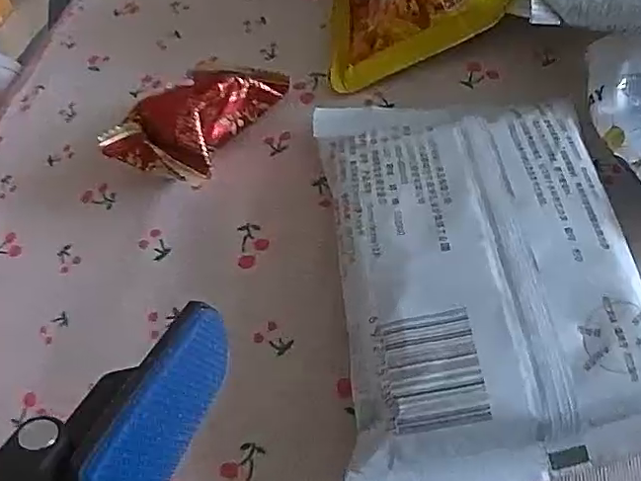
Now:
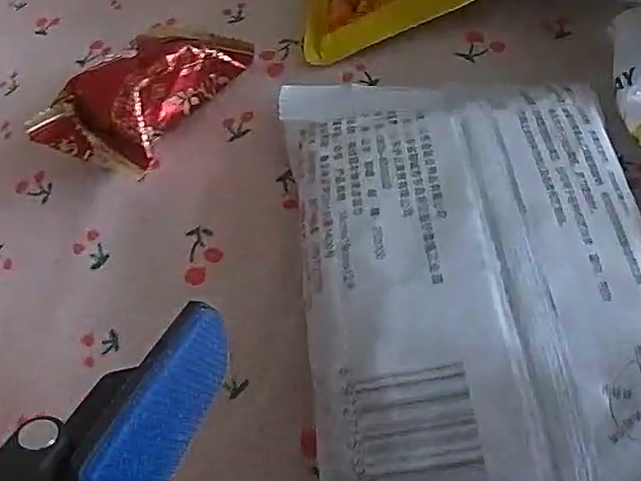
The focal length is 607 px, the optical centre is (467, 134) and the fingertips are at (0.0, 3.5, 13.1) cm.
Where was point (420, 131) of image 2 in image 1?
[429, 140]
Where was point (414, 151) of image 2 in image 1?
[425, 155]
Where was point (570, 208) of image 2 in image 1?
[549, 194]
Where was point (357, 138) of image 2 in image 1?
[378, 147]
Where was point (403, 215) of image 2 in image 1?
[417, 203]
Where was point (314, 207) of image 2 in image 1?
[346, 200]
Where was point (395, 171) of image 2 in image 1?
[410, 170]
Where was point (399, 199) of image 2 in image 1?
[414, 191]
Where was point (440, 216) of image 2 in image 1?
[447, 202]
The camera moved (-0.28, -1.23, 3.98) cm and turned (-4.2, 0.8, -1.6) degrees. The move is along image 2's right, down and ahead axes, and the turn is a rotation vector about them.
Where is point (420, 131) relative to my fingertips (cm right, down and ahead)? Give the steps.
In image 1: (429, 140)
Lens distortion: small
Corrected for the turn = (429, 140) rotated by (4.2, -0.8, 1.6) degrees = (421, 94)
Disparity in y = 94 - 131 = -37 px
Pixels from centre = 94 - 134 = -40 px
Depth = (focal length · move down - pixels from centre · move ahead) / disparity = (607 · (-1.23) - (-40) · 3.98) / (-37) = (-746.61 - (-159.2)) / (-37) = -587.41 / (-37) = 15.9 cm
Right of the camera = (x - centre x) · depth / focal length = (420 - 467) · 15.9 / 607 = -1.2 cm
Down from the camera = (y - centre y) · depth / focal length = (131 - 134) · 15.9 / 607 = -0.1 cm
Offset = (right, down, depth) - fingertips = (-1.2, -0.1, 15.9) - (0.0, 3.5, 13.1) = (-1.2, -3.6, 2.8) cm
Would closing now pinch that exact spot? no
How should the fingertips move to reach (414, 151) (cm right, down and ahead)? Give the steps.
In image 1: (425, 155)
Lens distortion: small
Corrected for the turn = (425, 155) rotated by (4.2, -0.8, 1.6) degrees = (417, 109)
Disparity in y = 109 - 151 = -42 px
Pixels from centre = 109 - 134 = -25 px
Depth = (focal length · move down - pixels from centre · move ahead) / disparity = (607 · (-1.23) - (-25) · 3.98) / (-42) = (-746.61 - (-99.5)) / (-42) = -647.11 / (-42) = 15.4 cm
Right of the camera = (x - centre x) · depth / focal length = (414 - 467) · 15.4 / 607 = -1.3 cm
Down from the camera = (y - centre y) · depth / focal length = (151 - 134) · 15.4 / 607 = 0.4 cm
Offset = (right, down, depth) - fingertips = (-1.3, 0.4, 15.4) - (0.0, 3.5, 13.1) = (-1.3, -3.1, 2.3) cm
Would closing now pinch that exact spot? no
